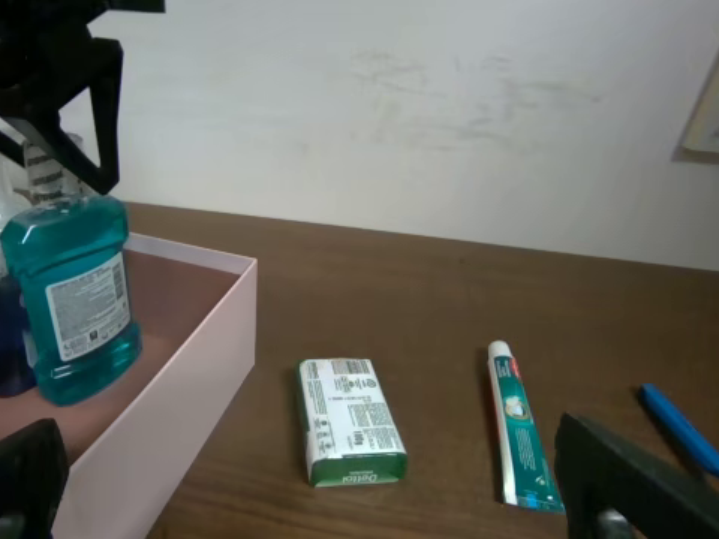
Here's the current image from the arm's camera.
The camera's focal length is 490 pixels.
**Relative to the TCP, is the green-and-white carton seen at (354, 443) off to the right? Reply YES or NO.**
YES

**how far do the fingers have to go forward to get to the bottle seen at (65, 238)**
about 18.9 centimetres

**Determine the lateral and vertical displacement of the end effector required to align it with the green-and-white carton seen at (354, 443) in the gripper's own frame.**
3.1 centimetres right; 13.8 centimetres down

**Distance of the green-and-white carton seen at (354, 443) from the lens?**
about 28.1 centimetres

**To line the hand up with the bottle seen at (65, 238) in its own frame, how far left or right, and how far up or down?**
13.6 centimetres left; 3.0 centimetres down

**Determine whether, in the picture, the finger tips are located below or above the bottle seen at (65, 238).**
below

